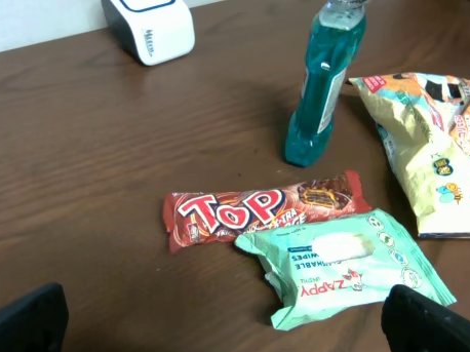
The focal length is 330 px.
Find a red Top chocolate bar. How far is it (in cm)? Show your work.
Position in the image: (205, 217)
Endpoints: (165, 224), (361, 186)
Span in pixels = sqrt((361 - 165)**2 + (224 - 186)**2) = 200 px
Actual span ~ 16.9 cm
Distance = focal length * actual span / span in pixels = 330 * 16.9 / 200 = 27.9 cm
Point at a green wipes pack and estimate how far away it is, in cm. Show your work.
Position in the image: (336, 262)
Endpoints: (337, 220), (350, 306)
Span in pixels = sqrt((350 - 337)**2 + (306 - 220)**2) = 87 px
Actual span ~ 6.1 cm
Distance = focal length * actual span / span in pixels = 330 * 6.1 / 87 = 23.1 cm
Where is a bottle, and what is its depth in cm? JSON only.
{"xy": [340, 20], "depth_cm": 23.2}
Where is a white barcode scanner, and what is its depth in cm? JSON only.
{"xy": [151, 24], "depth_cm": 41.2}
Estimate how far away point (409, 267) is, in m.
0.221
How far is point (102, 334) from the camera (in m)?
0.218
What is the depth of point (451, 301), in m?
0.216
